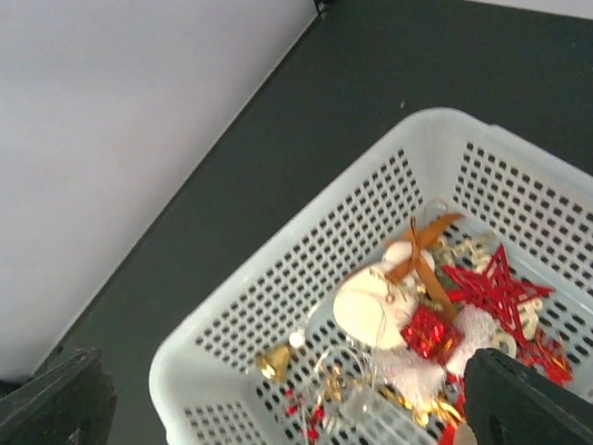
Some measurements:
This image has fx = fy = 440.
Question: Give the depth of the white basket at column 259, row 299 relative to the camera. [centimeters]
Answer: About 38.8 centimeters.

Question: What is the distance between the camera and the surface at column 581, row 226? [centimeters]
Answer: About 33.3 centimeters from the camera.

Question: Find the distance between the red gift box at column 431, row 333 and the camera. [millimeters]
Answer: Somewhere near 350 millimeters.

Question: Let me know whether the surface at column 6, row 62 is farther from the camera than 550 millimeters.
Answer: No

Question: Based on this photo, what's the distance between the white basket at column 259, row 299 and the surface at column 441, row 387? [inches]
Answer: roughly 6.6 inches

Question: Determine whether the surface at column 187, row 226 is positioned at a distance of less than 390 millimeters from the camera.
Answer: No

